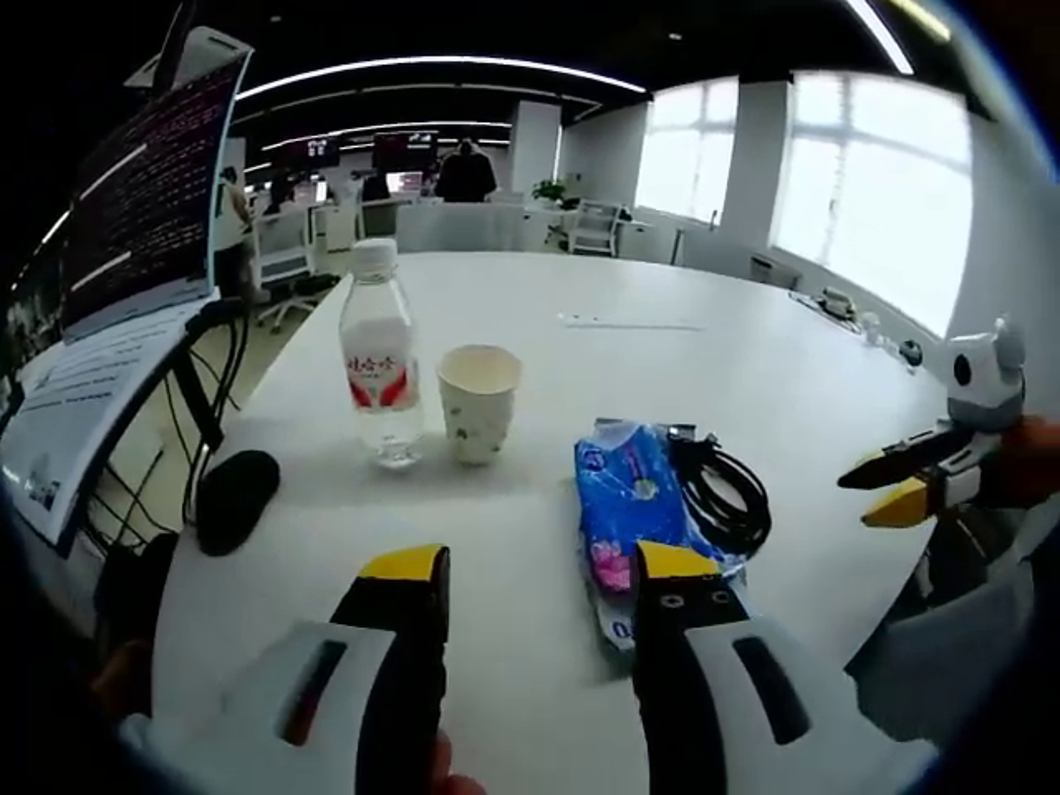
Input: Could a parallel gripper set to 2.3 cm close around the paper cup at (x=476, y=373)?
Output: No.
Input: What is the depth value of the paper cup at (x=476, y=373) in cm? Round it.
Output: 29
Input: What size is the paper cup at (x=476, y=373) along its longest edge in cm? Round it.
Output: 10
